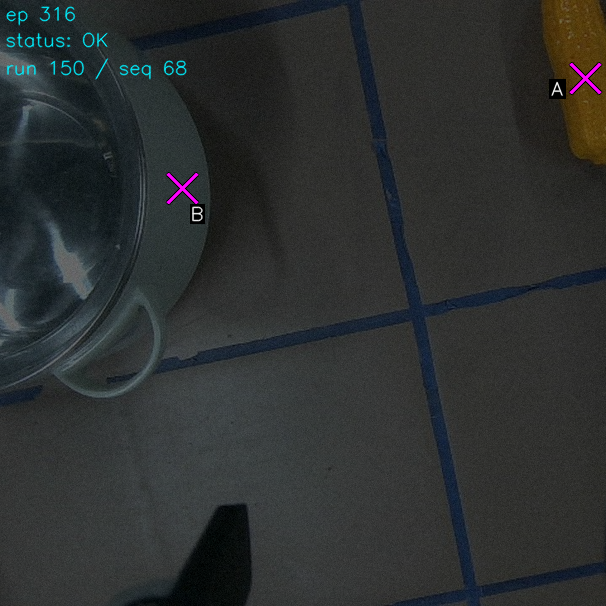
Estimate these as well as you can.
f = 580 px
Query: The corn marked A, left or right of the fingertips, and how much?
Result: right: 12.6 cm
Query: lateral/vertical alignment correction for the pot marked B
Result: left: 12.8 cm; up: 10.8 cm
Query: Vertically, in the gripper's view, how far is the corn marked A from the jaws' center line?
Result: up: 18.8 cm
